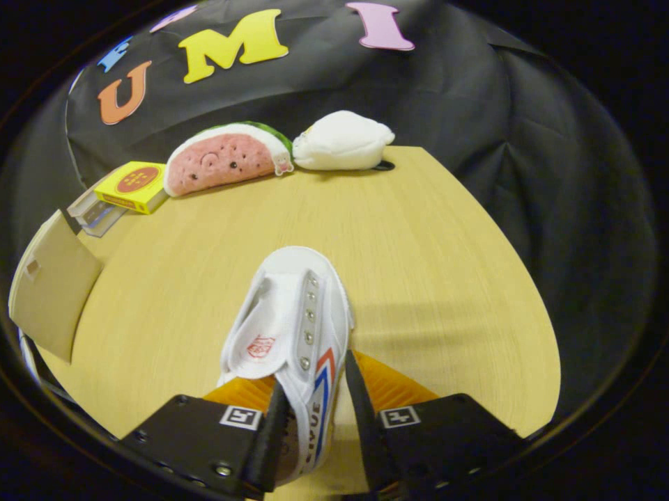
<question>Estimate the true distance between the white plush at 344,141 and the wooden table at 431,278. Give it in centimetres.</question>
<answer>approx. 28.4 cm</answer>
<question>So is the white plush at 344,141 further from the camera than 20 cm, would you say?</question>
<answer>yes</answer>
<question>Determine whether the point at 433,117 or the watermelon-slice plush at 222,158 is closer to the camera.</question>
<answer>the watermelon-slice plush at 222,158</answer>
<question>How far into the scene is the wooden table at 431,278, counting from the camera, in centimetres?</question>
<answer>approx. 20.7 cm</answer>
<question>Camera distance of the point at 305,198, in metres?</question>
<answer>approx. 0.350 m</answer>
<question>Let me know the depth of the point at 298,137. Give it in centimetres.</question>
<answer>approx. 39.1 cm</answer>
